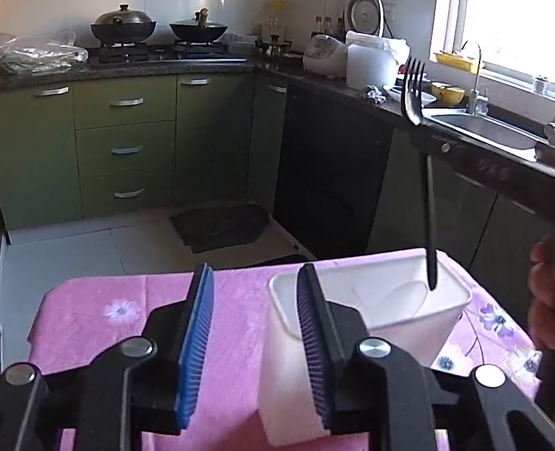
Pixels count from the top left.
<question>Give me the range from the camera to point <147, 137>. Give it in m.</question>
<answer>1.644 m.</answer>
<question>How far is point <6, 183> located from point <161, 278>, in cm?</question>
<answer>141.0 cm.</answer>
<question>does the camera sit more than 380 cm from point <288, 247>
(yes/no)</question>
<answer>No.</answer>
